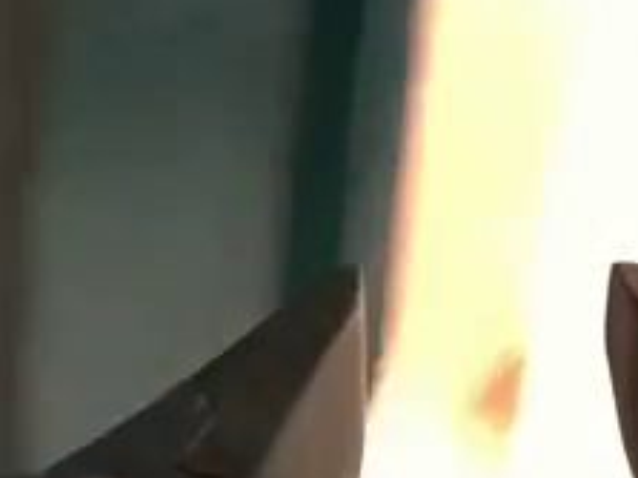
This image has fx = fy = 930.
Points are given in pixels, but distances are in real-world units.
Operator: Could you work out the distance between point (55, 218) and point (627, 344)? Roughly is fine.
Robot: 4 inches
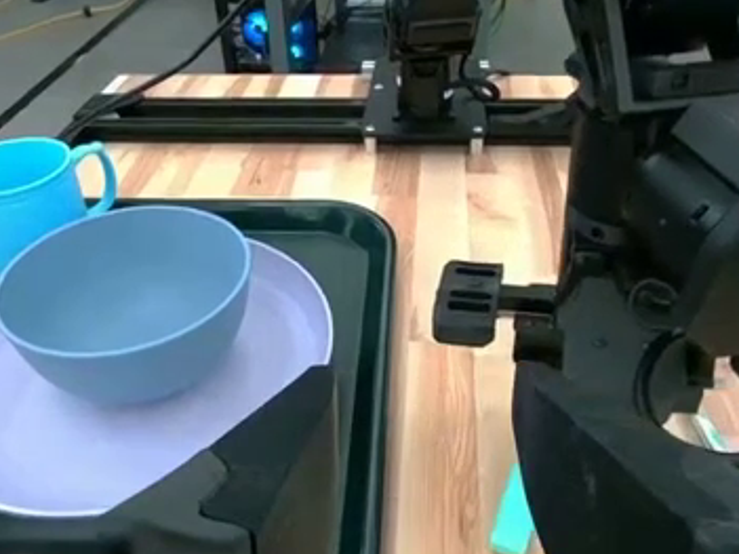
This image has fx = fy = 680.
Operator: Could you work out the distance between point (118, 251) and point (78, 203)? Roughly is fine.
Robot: 4 inches
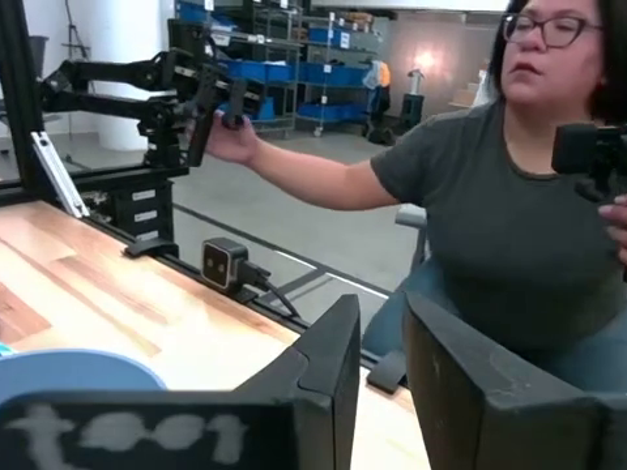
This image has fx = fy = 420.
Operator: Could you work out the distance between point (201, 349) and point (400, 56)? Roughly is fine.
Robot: 173 inches
